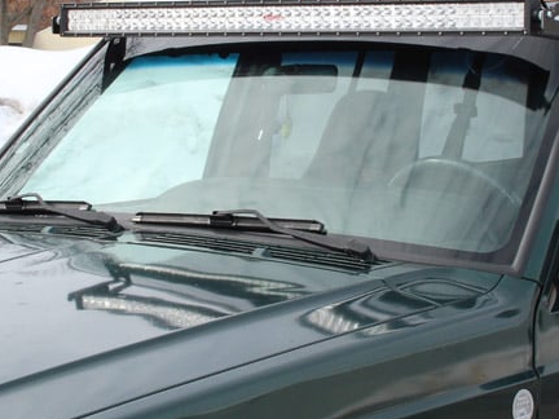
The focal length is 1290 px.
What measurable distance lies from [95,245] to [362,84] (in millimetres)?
807

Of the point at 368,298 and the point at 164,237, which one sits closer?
the point at 368,298

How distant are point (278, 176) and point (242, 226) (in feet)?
0.93

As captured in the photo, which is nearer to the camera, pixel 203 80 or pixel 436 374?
pixel 436 374

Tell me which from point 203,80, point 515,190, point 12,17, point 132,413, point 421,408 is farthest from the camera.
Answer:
point 12,17

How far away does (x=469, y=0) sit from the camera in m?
3.08

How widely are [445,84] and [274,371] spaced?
116cm

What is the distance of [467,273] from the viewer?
2849 millimetres

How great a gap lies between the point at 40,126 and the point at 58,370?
1.85 meters

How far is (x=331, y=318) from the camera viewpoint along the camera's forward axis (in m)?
2.56

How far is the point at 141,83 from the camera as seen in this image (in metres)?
3.85

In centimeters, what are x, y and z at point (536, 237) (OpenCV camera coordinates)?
(57, 6, 287)

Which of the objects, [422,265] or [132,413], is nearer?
[132,413]

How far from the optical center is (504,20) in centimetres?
303

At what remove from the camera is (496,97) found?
3138mm

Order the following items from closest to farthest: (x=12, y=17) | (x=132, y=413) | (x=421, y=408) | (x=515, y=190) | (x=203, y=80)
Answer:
1. (x=132, y=413)
2. (x=421, y=408)
3. (x=515, y=190)
4. (x=203, y=80)
5. (x=12, y=17)

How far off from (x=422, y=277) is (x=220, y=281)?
447 mm

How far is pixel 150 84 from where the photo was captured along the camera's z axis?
12.6 feet

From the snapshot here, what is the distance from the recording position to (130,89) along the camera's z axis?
3.86 metres

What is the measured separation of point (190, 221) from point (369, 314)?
2.41 feet

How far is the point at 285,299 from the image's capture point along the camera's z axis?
2.62 metres

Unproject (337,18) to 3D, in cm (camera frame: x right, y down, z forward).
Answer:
(15, -50, 336)

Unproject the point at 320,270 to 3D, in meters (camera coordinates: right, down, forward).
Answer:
(0.09, 0.13, 2.84)
